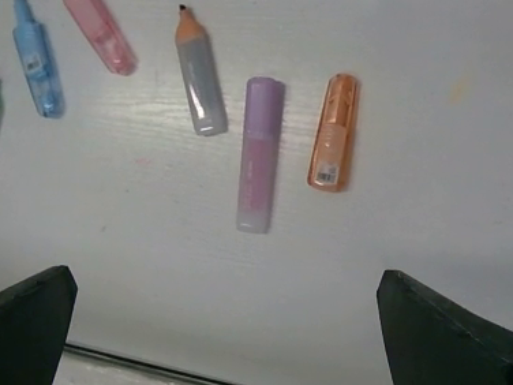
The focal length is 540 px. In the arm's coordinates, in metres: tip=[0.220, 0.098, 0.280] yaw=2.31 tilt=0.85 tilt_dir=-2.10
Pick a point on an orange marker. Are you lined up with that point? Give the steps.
Orange marker: at (333, 146)
Spot straight below the gripper: (354, 214)
Offset right in the image ~ -0.013 m
Offset up in the image ~ 0.050 m
Image right, in the arm's axes = (cos(yaw), sin(yaw)) = (cos(2.31), sin(2.31)) = (-0.674, 0.739)
Image up, in the arm's axes = (-sin(yaw), cos(yaw)) = (-0.739, -0.674)
Move = offset right * image right + offset up * image up = -0.013 * (-0.674, 0.739) + 0.050 * (-0.739, -0.674) = (-0.028, -0.043) m
Goal = tip + move = (0.220, 0.098) + (-0.028, -0.043) = (0.192, 0.055) m
Length of the move = sqrt((-0.028)**2 + (-0.043)**2) = 0.051 m
Lined up (within 0.02 m)? 0.051 >= 0.02, so no
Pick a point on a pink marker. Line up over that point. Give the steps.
Pink marker: at (82, 0)
Spot straight below the gripper: (354, 214)
Offset right in the image ~ -0.220 m
Offset up in the image ~ 0.174 m
Image right, in the arm's axes = (cos(yaw), sin(yaw)) = (cos(2.31), sin(2.31)) = (-0.674, 0.739)
Image up, in the arm's axes = (-sin(yaw), cos(yaw)) = (-0.739, -0.674)
Move = offset right * image right + offset up * image up = -0.220 * (-0.674, 0.739) + 0.174 * (-0.739, -0.674) = (0.020, -0.280) m
Goal = tip + move = (0.220, 0.098) + (0.020, -0.280) = (0.240, -0.182) m
Length of the move = sqrt(0.020**2 + (-0.280)**2) = 0.281 m
Already lined up (within 0.02 m)? 0.281 >= 0.02, so no
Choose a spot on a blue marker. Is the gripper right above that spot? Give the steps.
Blue marker: at (30, 37)
Spot straight below the gripper: (354, 214)
Offset right in the image ~ -0.274 m
Offset up in the image ~ 0.148 m
Image right, in the arm's axes = (cos(yaw), sin(yaw)) = (cos(2.31), sin(2.31)) = (-0.674, 0.739)
Image up, in the arm's axes = (-sin(yaw), cos(yaw)) = (-0.739, -0.674)
Move = offset right * image right + offset up * image up = -0.274 * (-0.674, 0.739) + 0.148 * (-0.739, -0.674) = (0.075, -0.302) m
Goal = tip + move = (0.220, 0.098) + (0.075, -0.302) = (0.295, -0.204) m
Length of the move = sqrt(0.075**2 + (-0.302)**2) = 0.311 m
Lined up (within 0.02 m)? 0.311 >= 0.02, so no
